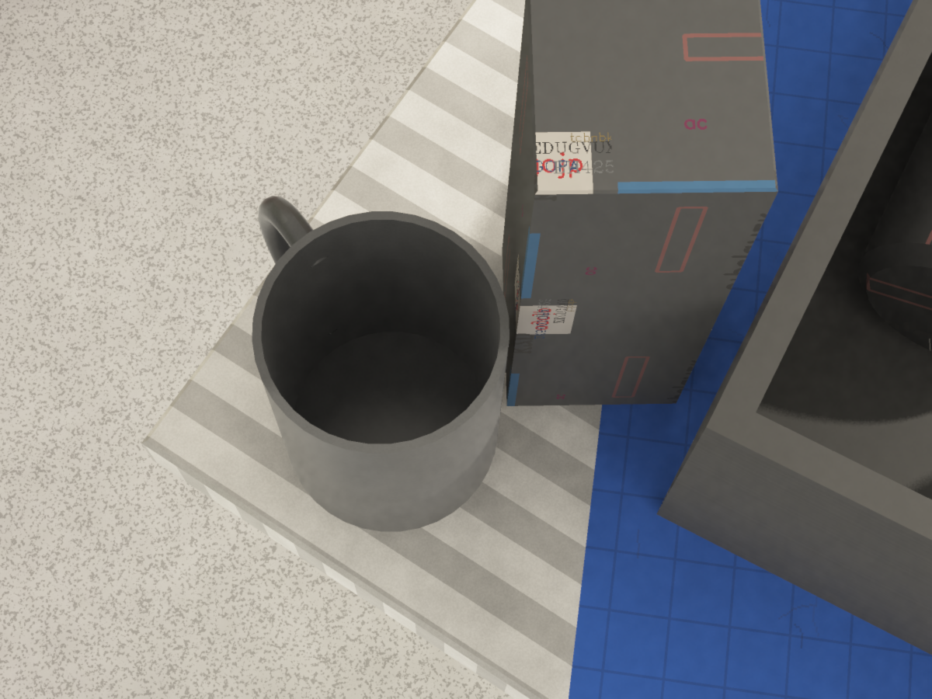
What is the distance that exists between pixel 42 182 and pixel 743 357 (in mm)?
1130

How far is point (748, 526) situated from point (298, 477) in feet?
0.559

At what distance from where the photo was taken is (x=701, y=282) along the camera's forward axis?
491 millimetres

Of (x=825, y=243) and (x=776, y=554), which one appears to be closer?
(x=825, y=243)

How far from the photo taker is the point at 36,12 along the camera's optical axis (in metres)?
1.558

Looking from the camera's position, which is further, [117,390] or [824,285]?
[117,390]

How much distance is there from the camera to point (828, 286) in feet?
2.066

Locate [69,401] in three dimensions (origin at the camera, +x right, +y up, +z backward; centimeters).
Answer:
(-36.4, -4.8, -142.5)

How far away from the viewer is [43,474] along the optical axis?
1.402 meters

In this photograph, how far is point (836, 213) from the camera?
1.680 ft

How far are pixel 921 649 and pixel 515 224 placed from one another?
0.226 meters

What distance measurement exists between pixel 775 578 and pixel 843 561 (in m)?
0.058

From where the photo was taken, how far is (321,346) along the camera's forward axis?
603mm

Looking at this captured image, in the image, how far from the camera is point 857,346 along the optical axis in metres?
0.621

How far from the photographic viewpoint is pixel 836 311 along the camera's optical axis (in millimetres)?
626

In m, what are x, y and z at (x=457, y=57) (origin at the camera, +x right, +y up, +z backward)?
(-0.003, 0.125, -0.665)

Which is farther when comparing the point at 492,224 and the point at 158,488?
the point at 158,488
